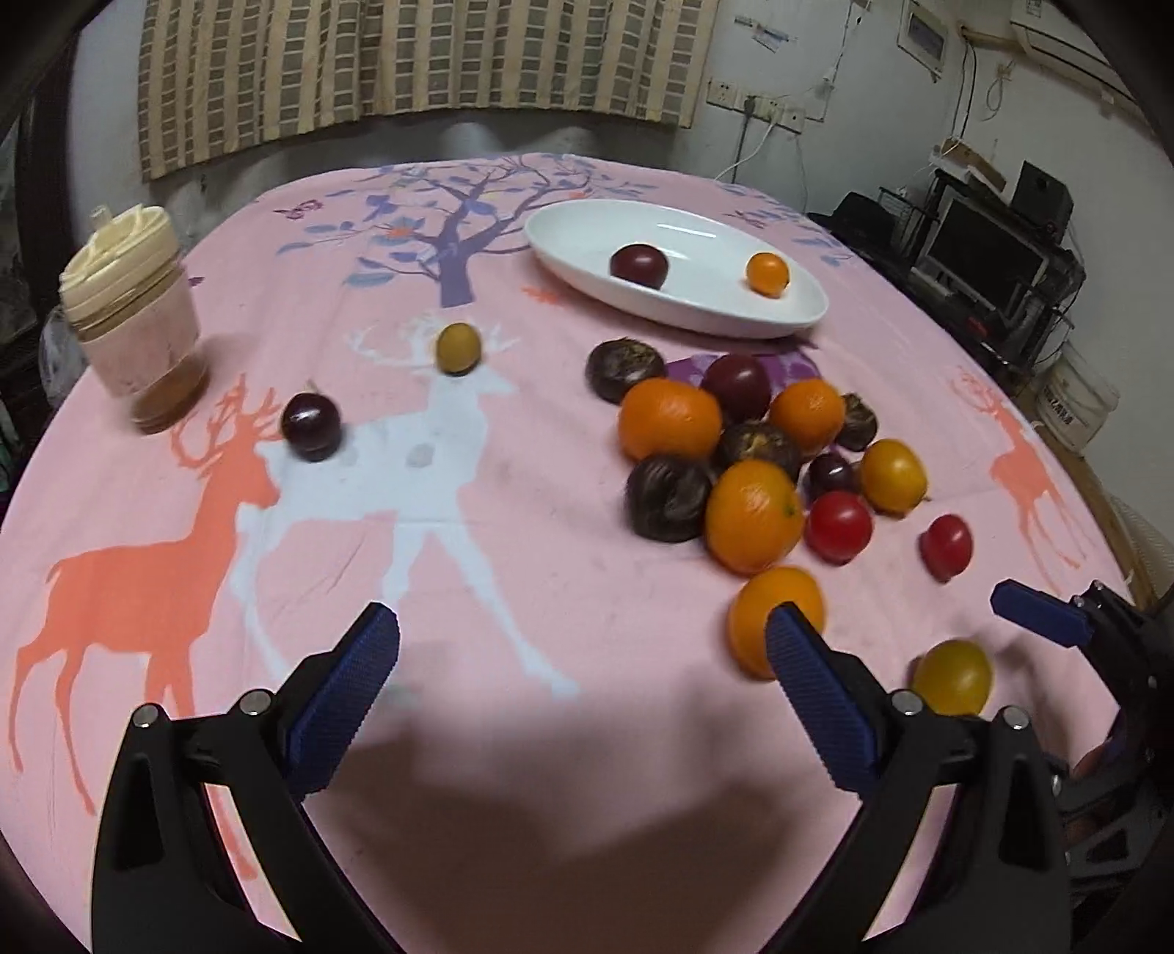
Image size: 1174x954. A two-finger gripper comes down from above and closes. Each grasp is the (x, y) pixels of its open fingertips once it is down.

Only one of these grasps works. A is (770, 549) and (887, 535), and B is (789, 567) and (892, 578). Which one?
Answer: A

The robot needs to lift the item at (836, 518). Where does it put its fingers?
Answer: [[782, 537], [878, 537]]

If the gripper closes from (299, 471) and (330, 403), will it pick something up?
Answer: Yes

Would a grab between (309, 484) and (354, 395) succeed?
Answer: Yes

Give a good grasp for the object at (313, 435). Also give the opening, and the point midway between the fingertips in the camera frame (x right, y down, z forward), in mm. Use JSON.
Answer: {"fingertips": [[288, 489], [329, 390]], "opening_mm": 64, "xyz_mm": [-124, -22, 180]}

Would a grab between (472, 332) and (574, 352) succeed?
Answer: No

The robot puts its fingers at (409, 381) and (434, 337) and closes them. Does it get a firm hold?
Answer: No

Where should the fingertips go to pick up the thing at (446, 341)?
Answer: [[417, 355], [501, 348]]

